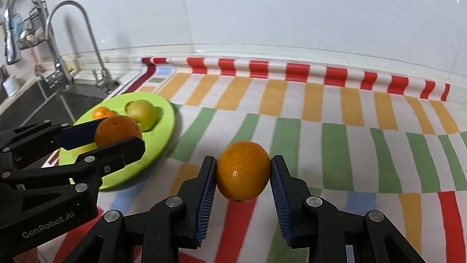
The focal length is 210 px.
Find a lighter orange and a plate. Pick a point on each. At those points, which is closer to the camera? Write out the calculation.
Lighter orange: pixel (243, 171), depth ≈ 10.3 cm
Plate: pixel (164, 115), depth ≈ 32.1 cm
Depths: 10.3 < 32.1
Closer to the camera: lighter orange
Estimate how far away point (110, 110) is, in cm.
33.4
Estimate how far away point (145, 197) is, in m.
0.221
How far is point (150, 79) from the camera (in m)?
0.463
